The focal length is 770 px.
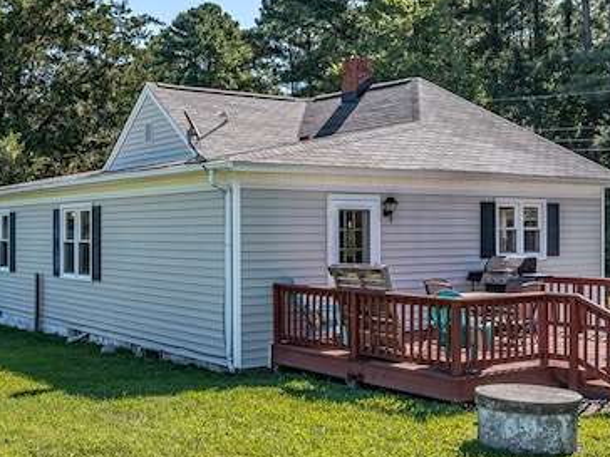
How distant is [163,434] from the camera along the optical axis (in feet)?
21.3

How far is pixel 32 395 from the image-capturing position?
806cm

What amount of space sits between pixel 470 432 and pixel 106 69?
21.5m

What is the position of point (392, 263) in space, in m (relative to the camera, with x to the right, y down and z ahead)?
(1.19, 0.48, 10.76)

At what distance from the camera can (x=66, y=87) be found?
24532mm

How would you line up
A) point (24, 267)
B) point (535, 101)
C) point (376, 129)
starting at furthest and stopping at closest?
point (535, 101) > point (24, 267) > point (376, 129)

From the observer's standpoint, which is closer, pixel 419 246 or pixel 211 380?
pixel 211 380

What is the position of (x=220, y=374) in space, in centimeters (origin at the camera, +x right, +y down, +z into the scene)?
(-105, 180, 945)

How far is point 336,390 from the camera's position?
8312 millimetres

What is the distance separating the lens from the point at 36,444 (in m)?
6.15

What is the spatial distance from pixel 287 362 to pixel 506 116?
2556 centimetres

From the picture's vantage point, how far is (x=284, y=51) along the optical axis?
42758 millimetres

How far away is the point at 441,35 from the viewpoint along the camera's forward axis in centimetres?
3209

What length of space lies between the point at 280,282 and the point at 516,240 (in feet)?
15.1

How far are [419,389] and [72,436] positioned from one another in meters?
3.46

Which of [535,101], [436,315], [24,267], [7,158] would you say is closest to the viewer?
[436,315]

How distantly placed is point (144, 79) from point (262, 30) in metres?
17.2

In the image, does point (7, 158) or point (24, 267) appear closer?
point (24, 267)

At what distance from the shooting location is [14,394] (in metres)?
8.16

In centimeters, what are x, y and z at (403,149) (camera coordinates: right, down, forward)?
(138, -112, 1119)

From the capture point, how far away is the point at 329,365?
8810 millimetres

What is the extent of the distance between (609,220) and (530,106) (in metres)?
5.61

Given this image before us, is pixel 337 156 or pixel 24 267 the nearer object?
pixel 337 156
